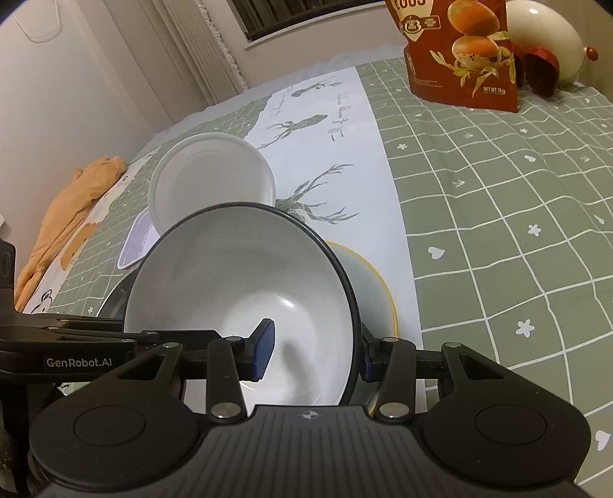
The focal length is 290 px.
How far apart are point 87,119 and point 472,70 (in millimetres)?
1761

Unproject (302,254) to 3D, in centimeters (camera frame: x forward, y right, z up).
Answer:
(15.9, -0.5, 0.3)

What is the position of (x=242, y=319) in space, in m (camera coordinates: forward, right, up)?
(0.185, -0.046, -0.039)

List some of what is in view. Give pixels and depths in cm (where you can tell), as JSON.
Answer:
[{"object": "yellow-rimmed bowl", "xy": [367, 283]}, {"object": "orange cloth", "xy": [69, 207], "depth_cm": 87.2}, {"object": "green checked tablecloth", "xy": [497, 230], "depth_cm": 21.7}]

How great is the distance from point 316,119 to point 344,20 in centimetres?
171.6

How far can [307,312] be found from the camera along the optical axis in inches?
6.56

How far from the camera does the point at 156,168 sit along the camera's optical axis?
10.68 inches

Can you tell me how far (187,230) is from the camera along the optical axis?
6.80 inches

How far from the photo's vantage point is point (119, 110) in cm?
128.1

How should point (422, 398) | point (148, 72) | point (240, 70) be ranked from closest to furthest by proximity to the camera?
point (422, 398) < point (148, 72) < point (240, 70)

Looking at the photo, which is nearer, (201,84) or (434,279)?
(434,279)

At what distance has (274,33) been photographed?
1.608 meters

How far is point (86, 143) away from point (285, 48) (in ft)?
4.970

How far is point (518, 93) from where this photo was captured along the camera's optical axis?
0.365 meters

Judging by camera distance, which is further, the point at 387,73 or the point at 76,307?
the point at 387,73

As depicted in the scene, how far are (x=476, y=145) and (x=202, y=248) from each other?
34.3 cm

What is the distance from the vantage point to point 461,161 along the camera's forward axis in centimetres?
29.8

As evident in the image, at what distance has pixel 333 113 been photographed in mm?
531
